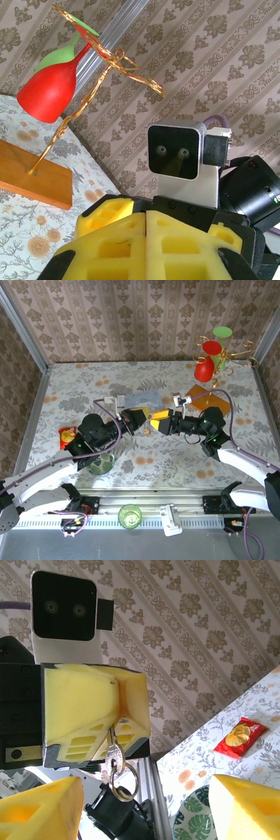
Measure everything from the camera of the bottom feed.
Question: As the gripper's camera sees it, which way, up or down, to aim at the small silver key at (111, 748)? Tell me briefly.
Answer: It's up.

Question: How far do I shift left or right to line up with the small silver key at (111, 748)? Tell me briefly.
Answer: Probably 0.6 inches to the left.

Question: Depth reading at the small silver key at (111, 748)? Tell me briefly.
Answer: 3.8 inches or so.

